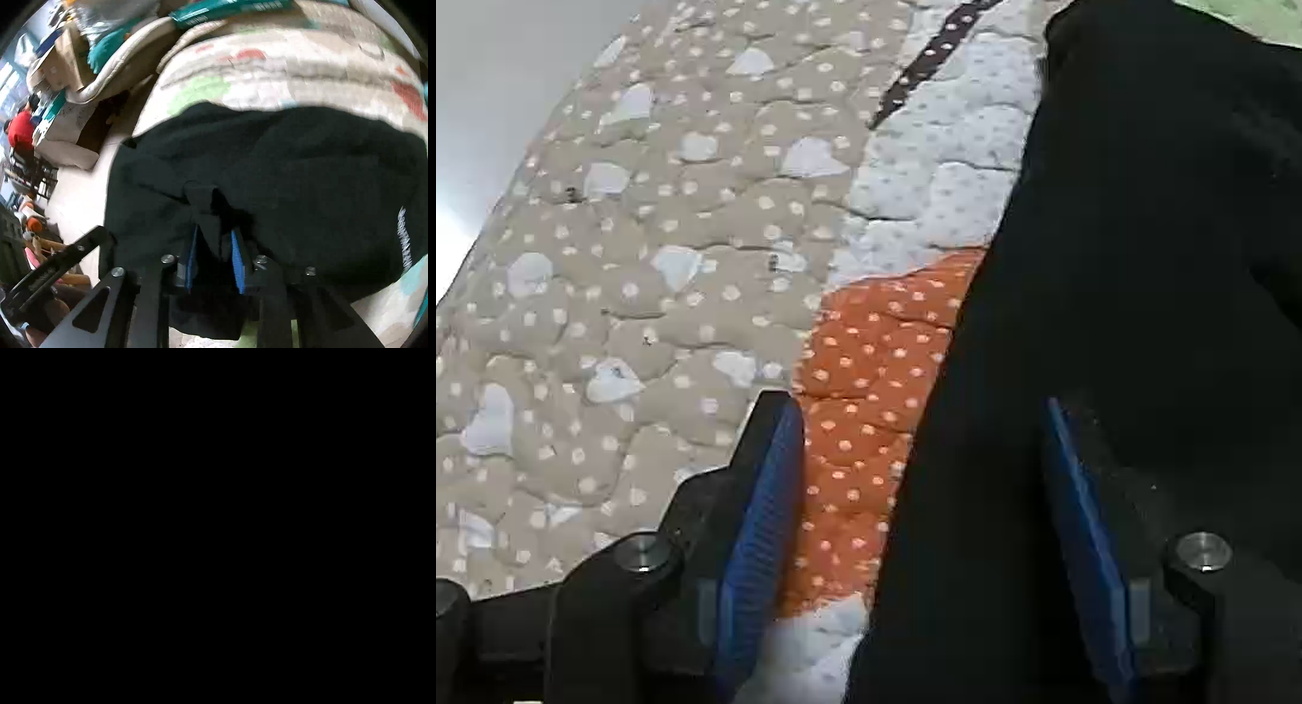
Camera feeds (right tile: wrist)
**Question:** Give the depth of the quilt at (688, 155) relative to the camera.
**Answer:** 6.8 inches

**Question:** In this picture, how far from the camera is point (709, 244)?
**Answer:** 6.4 inches

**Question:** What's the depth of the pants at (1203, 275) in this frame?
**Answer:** 6.3 inches

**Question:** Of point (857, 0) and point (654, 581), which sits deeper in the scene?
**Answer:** point (857, 0)

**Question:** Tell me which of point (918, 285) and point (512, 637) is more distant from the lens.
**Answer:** point (918, 285)

